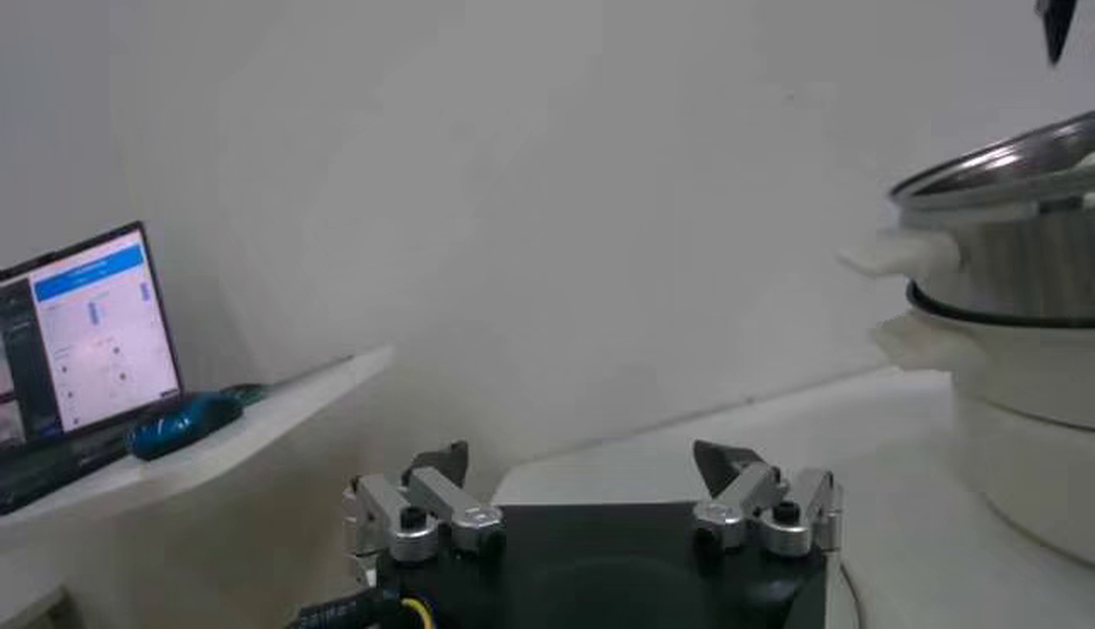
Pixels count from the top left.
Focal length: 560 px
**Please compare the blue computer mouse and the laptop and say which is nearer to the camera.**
the blue computer mouse

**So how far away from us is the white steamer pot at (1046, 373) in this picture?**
around 11 inches

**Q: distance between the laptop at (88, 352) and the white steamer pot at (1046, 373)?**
around 39 inches

